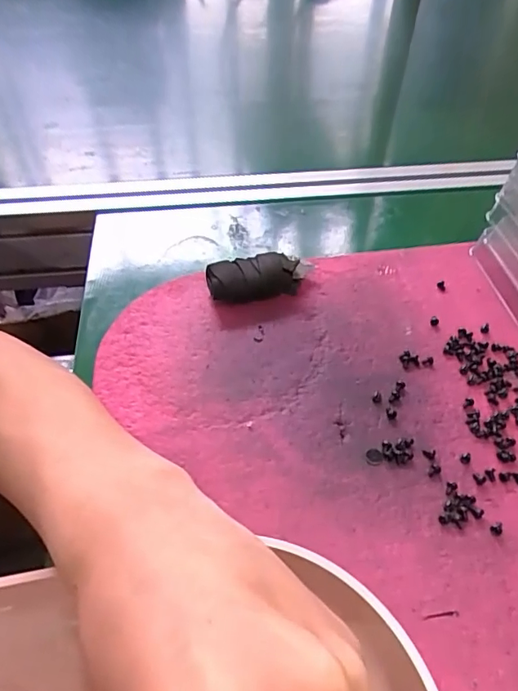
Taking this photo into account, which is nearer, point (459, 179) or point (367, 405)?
point (367, 405)

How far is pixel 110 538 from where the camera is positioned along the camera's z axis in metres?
0.151

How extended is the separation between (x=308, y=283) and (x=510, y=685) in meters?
0.235

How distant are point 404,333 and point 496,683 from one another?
182 mm

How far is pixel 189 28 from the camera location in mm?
928

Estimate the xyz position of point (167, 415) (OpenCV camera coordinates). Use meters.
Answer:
(-0.049, 0.038, 0.273)

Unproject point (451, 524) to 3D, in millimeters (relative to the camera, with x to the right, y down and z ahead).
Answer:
(91, 84, 237)

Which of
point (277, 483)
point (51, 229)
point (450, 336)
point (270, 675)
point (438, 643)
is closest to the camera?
point (270, 675)

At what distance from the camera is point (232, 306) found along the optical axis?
0.325 m

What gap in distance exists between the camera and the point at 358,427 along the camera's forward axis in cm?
27.1

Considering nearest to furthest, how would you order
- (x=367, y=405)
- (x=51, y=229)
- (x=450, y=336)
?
(x=367, y=405), (x=450, y=336), (x=51, y=229)

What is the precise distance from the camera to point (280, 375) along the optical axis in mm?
291

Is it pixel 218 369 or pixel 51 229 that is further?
pixel 51 229

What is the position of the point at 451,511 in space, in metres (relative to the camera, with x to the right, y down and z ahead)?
(0.092, 0.079, 0.240)

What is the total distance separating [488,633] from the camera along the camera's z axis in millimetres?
208

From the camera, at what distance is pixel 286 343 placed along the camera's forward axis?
0.307 meters

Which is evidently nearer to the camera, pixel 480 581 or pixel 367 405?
pixel 480 581

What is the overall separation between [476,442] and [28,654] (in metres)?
0.228

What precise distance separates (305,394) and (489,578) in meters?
0.123

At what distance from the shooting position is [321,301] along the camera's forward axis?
13.08 inches

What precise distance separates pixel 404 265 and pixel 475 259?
0.055 m

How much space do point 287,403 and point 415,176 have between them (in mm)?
304

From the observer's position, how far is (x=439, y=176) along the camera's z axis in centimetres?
48.0
